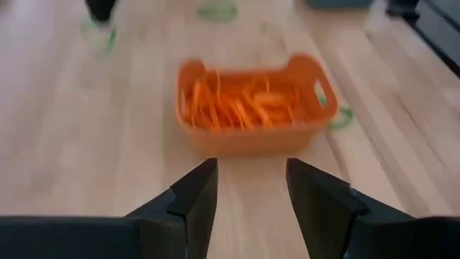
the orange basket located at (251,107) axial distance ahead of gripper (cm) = 14.4
